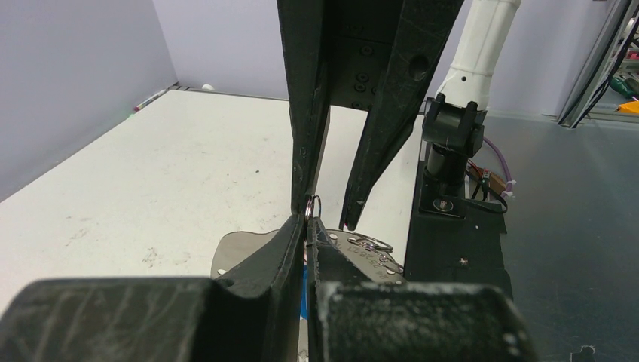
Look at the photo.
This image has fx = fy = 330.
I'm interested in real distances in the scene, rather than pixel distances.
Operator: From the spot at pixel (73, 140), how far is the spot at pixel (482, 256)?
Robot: Roughly 85.3 cm in a straight line.
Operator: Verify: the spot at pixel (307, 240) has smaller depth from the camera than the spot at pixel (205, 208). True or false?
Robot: True.
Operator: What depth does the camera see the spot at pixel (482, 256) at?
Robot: I'd say 44.5 cm.
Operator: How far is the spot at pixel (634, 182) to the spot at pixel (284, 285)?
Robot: Estimated: 72.7 cm.
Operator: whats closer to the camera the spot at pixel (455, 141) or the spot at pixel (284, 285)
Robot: Going with the spot at pixel (284, 285).
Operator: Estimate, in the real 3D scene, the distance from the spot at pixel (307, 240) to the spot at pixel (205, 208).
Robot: Looks like 45.5 cm.
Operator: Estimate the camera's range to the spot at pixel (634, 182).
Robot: Around 55.3 cm.
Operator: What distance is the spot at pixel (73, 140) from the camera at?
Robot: Around 73.0 cm.
